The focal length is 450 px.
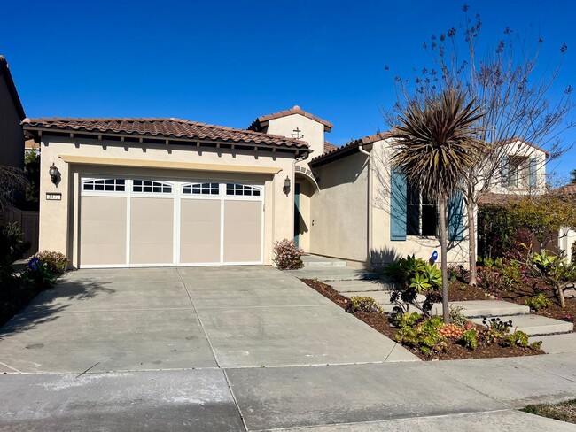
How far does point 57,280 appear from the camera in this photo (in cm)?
995

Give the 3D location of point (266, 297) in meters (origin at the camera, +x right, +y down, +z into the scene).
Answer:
(-0.44, 1.65, 9.00)

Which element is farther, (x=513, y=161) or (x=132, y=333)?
(x=513, y=161)

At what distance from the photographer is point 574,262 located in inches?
418

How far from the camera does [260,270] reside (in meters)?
12.0

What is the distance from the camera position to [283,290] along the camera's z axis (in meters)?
9.62

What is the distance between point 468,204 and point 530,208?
63.2 inches

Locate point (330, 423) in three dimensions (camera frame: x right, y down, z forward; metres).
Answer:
(0.39, 1.89, 4.05)

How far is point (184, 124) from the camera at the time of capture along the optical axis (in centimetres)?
1467

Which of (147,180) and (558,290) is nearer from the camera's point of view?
(558,290)

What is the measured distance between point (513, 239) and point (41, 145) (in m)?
13.5

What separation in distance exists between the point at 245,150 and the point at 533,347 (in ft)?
28.3

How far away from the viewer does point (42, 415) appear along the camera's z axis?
3.91 metres

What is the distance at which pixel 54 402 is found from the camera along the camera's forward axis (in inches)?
165

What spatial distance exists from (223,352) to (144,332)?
4.81 feet

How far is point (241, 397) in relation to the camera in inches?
179

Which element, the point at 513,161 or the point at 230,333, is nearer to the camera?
the point at 230,333

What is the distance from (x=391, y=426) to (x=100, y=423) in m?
2.55

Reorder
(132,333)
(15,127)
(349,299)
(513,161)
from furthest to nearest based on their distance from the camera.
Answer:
1. (15,127)
2. (513,161)
3. (349,299)
4. (132,333)

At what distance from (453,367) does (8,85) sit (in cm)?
1693

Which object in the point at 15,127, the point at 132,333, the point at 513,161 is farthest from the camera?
the point at 15,127

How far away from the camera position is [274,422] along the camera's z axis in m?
4.01

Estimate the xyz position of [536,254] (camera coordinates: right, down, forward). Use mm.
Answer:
(5756, 893, 10336)
